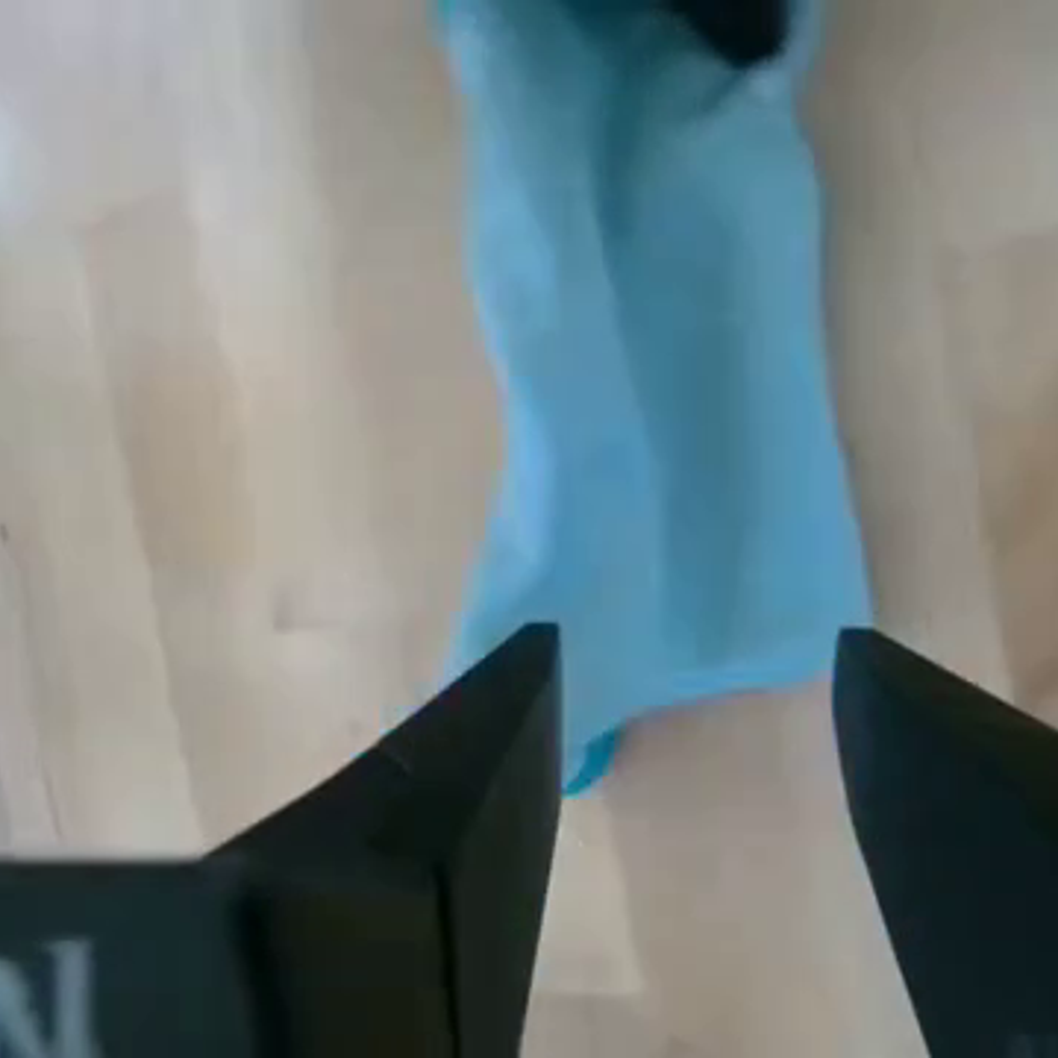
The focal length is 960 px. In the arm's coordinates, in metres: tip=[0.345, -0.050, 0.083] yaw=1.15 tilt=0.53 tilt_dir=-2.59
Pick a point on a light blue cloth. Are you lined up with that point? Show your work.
Light blue cloth: pixel (671, 542)
Where the gripper would land: (847, 595)
Offset right in the picture ≈ -0.034 m
Offset up in the picture ≈ 0.010 m
Picture right, in the arm's axes = (cos(yaw), sin(yaw)) = (cos(1.15), sin(1.15)) = (0.408, 0.913)
Picture up, in the arm's axes = (-sin(yaw), cos(yaw)) = (-0.913, 0.408)
Move = offset right × picture right + offset up × picture up = -0.034 × (0.408, 0.913) + 0.010 × (-0.913, 0.408) = (-0.023, -0.027) m
Target = tip + move = (0.345, -0.050) + (-0.023, -0.027) = (0.322, -0.077) m
Length of the move = √((-0.023)² + (-0.027)²) = 0.035 m
Lined up (within 0.02 m)? 0.035 ≥ 0.02, so no
